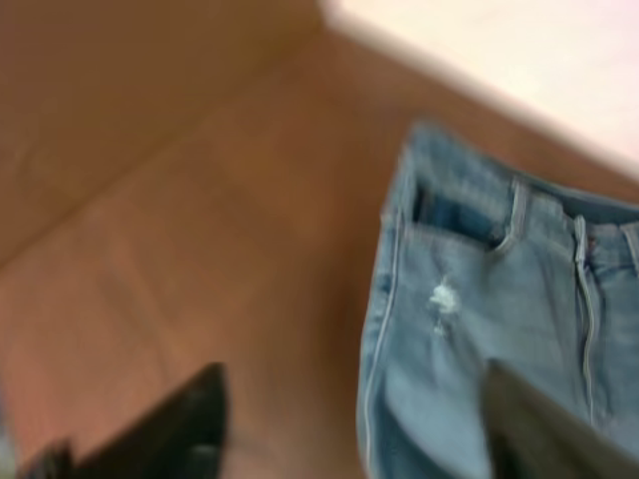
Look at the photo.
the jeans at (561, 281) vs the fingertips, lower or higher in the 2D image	higher
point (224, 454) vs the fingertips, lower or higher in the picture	lower
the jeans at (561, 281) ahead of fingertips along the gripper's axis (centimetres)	34.0
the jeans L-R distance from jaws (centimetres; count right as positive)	+22.8
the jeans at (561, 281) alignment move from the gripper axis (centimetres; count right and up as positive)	[+22.8, -16.9]
